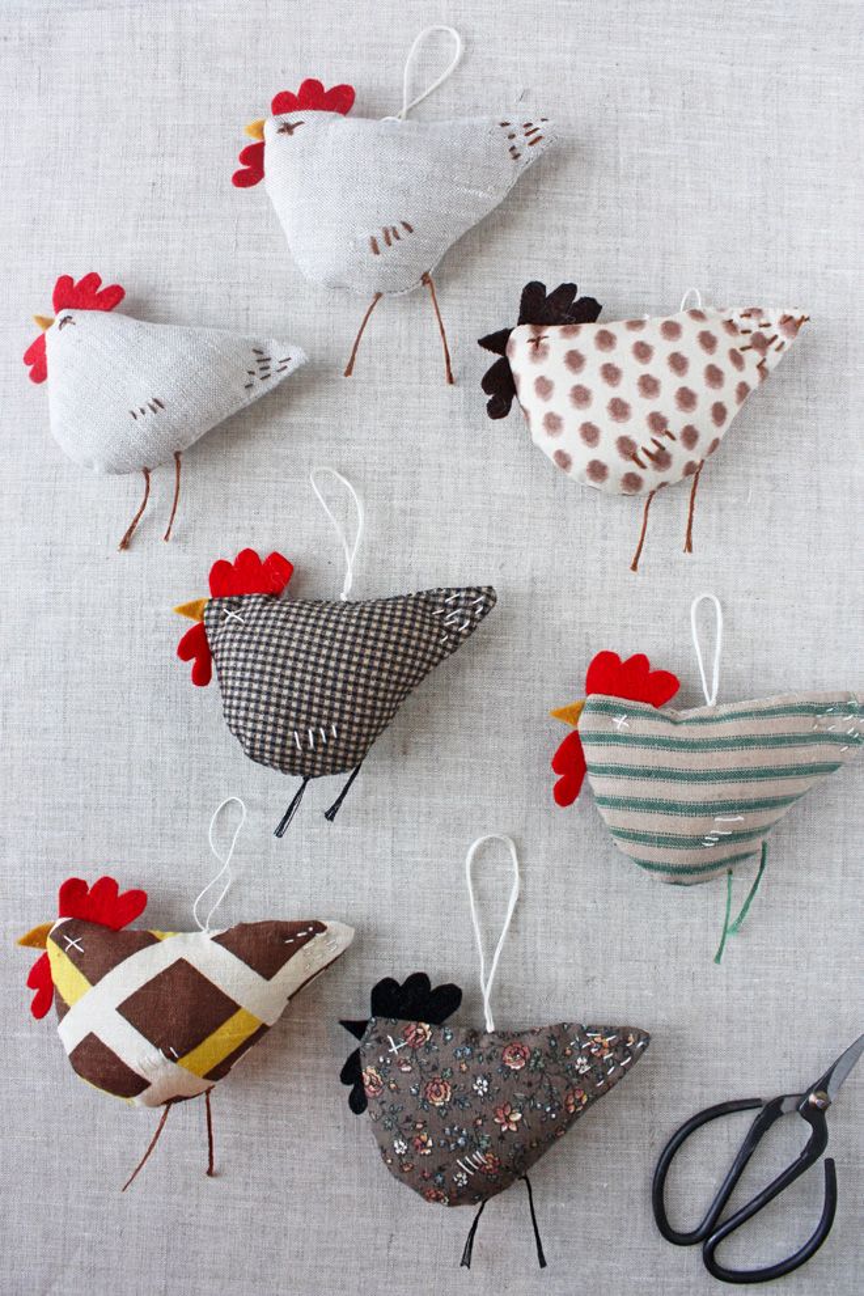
[request] Let's figure out how wide the white linen chicken ornament at (382, 183) is. (in centimetres)
[reply] 11.7
[request] Looking at the fabric chicken ornament at (474, 1085), how wide is it (centimetres)?
[reply] 10.6
[request] How far away from the viewer does the fabric chicken ornament at (474, 1085) sit (centimetres)?
[reply] 48.5
[request] Estimate depth: the white linen chicken ornament at (382, 183). (in centimetres)
[reply] 50.3
